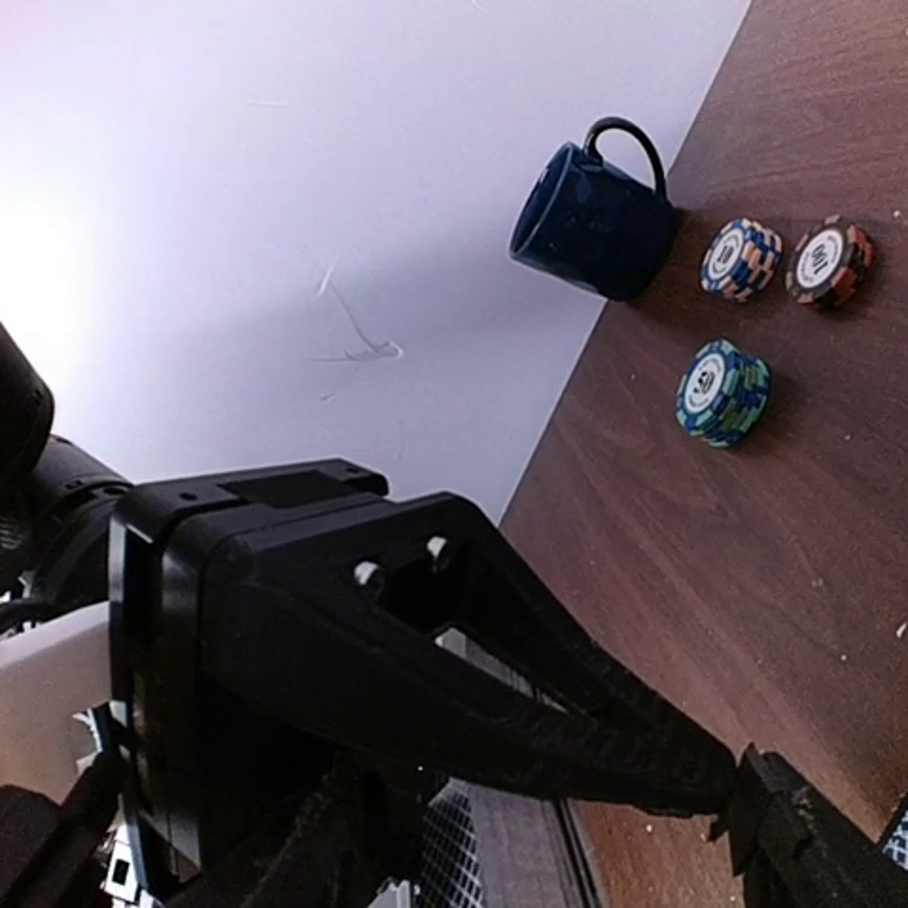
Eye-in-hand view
The arm's lateral step to align the jaws with the dark blue mug is 1.2 inches to the right.
To line up on the dark blue mug, the camera view shows the gripper should go up.
Along where the gripper points, the separation between its tips and the dark blue mug is 13.6 inches.
